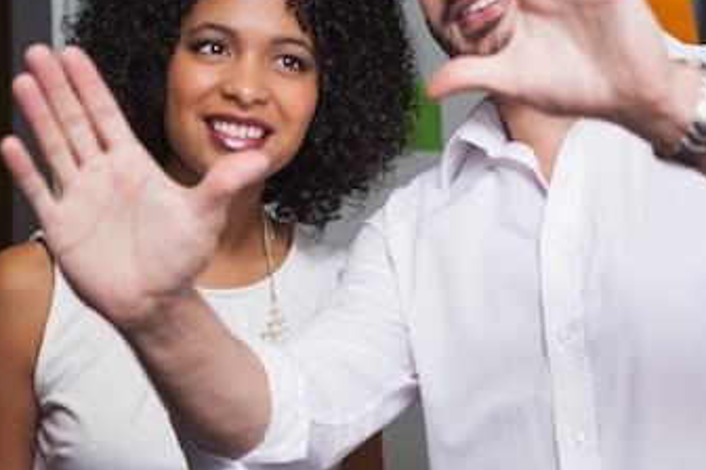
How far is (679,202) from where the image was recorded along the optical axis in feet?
4.81

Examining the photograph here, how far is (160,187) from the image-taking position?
3.98 feet

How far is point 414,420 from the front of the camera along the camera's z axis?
84.6 inches

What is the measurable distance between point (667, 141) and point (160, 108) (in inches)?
34.7

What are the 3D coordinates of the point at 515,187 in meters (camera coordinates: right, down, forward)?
(0.17, -0.05, 1.57)

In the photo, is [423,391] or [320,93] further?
[320,93]

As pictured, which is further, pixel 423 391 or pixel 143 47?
pixel 143 47

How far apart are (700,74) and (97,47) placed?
0.94 metres

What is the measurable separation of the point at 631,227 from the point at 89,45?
75cm

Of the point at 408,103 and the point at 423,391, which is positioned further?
the point at 408,103

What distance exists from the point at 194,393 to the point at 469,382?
0.35 metres

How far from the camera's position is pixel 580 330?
1458mm

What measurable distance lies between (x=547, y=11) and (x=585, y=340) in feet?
1.41

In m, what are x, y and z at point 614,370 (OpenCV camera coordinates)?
(0.25, 0.13, 1.45)

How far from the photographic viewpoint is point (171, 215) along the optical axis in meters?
1.20

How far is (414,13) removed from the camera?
2111 millimetres

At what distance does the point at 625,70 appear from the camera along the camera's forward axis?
1106 millimetres

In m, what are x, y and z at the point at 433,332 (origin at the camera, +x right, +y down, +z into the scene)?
(0.08, 0.10, 1.55)

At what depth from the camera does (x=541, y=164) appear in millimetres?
1566

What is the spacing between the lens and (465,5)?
153 cm

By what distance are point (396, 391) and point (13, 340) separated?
462 millimetres
